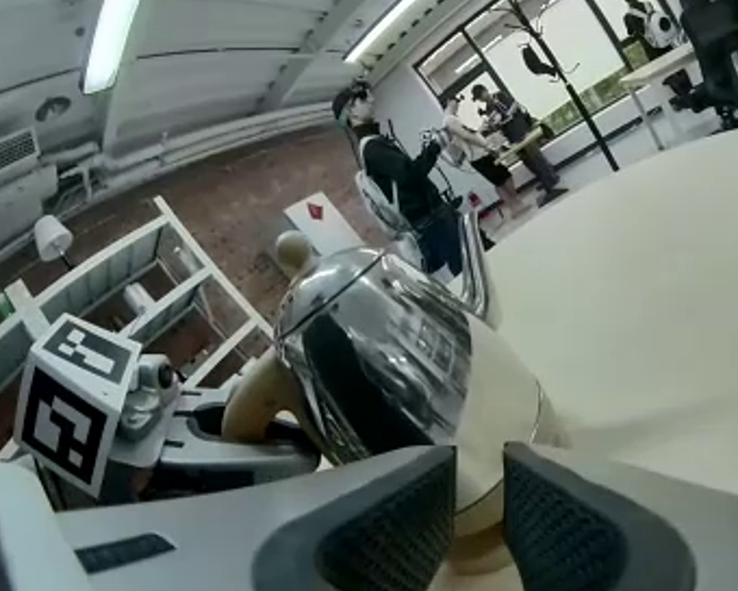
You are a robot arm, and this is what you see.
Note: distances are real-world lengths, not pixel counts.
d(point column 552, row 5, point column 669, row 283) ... 533.4cm
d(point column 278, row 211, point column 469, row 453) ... 365.7cm
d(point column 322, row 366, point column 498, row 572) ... 19.6cm
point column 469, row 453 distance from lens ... 17.5cm
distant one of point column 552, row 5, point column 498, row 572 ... Point column 552, row 5
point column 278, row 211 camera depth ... 355.2cm
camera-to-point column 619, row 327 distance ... 26.5cm
